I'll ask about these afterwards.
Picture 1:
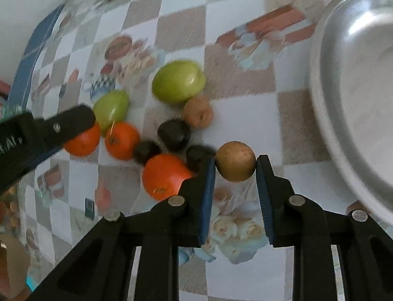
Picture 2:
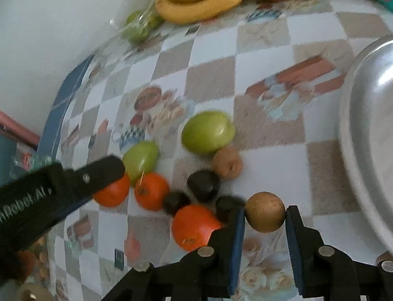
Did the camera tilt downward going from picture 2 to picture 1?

yes

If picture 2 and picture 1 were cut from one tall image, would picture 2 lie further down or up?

up

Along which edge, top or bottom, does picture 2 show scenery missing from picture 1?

top

